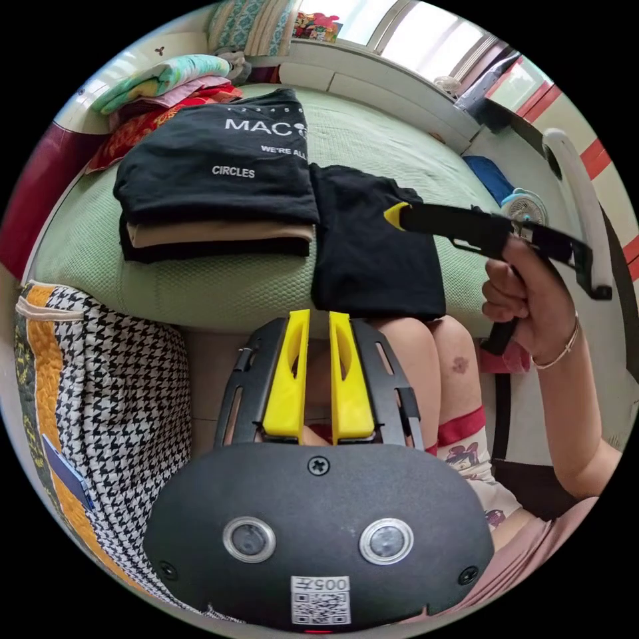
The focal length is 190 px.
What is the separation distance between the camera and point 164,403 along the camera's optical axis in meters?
0.336

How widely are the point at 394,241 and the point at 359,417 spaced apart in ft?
1.077

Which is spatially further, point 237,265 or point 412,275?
point 412,275

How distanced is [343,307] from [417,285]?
152mm

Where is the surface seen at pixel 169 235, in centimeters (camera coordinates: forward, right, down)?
(15.4, -17.2, -10.0)

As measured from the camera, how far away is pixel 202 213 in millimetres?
160

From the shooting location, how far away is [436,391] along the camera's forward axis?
0.236m

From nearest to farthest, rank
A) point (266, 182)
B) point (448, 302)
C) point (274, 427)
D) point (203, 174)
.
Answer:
1. point (274, 427)
2. point (203, 174)
3. point (266, 182)
4. point (448, 302)

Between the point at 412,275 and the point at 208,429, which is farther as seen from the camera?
the point at 208,429

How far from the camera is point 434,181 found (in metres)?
0.462

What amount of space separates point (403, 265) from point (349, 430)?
0.312m

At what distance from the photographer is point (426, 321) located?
31.1cm

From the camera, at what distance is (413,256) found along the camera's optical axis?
314 millimetres

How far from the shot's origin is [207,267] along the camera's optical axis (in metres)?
0.225

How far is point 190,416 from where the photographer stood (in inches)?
19.37

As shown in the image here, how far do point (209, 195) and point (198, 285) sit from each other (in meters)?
0.121

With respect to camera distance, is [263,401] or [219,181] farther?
[219,181]

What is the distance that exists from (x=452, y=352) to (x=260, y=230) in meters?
0.358

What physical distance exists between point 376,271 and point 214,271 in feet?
0.803

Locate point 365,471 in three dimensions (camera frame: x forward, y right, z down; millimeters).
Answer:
(45, 13, 44)

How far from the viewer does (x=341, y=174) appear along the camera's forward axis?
1.020ft

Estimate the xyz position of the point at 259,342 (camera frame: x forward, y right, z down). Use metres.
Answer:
(0.096, -0.033, 0.010)

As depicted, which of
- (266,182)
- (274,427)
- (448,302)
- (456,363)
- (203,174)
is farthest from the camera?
(448,302)
